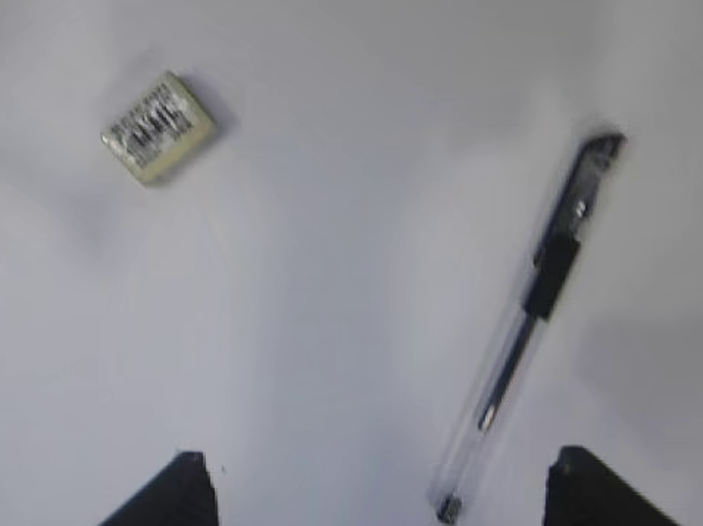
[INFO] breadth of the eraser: 32 millimeters
